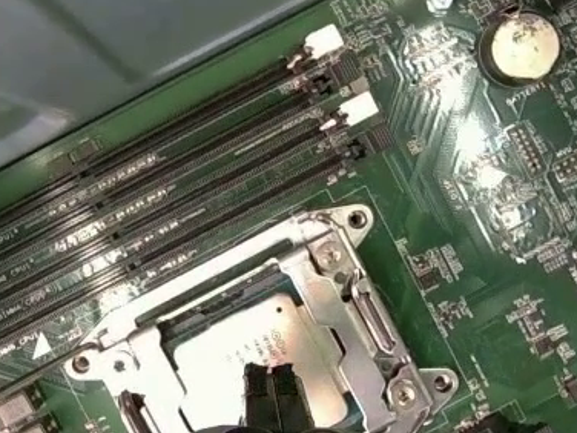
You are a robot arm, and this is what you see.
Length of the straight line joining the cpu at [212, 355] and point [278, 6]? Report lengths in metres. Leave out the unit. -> 0.103
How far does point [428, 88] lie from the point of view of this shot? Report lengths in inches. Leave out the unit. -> 7.3
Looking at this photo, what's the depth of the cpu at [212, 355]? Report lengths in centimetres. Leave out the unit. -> 17.9
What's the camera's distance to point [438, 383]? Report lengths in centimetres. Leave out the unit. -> 19.3
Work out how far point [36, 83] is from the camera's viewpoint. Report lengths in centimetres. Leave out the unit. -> 12.6
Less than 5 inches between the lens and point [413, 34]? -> no
